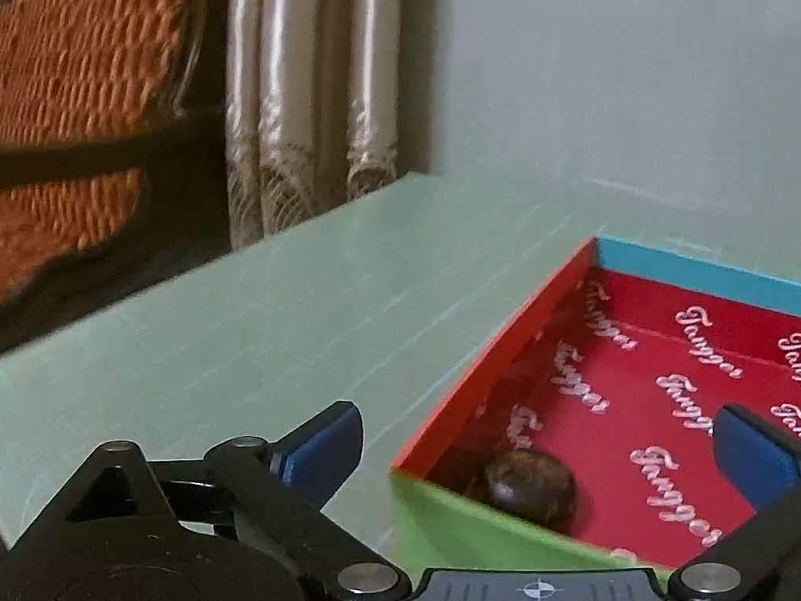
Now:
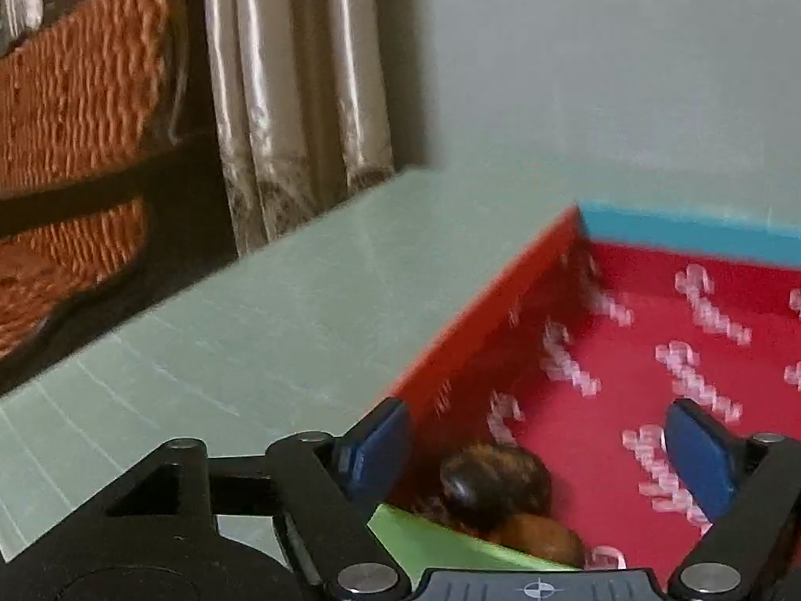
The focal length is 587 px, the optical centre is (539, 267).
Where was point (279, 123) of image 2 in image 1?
[290, 112]
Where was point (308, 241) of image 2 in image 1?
[316, 235]
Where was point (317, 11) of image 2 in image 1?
[341, 5]
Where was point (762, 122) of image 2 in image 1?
[759, 171]
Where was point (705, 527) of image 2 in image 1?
[711, 535]
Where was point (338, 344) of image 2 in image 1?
[356, 341]
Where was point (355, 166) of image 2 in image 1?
[358, 163]
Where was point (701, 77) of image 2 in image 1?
[707, 122]
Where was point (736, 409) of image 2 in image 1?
hidden
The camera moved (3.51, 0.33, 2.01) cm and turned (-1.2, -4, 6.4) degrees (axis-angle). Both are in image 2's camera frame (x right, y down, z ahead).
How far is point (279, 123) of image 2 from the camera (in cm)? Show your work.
In image 1: (290, 112)
Lens distortion: too large to triangulate
Depth: about 59.0 cm
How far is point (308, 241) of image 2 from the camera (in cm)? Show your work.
In image 1: (316, 235)
Lens distortion: too large to triangulate
Depth: about 45.6 cm
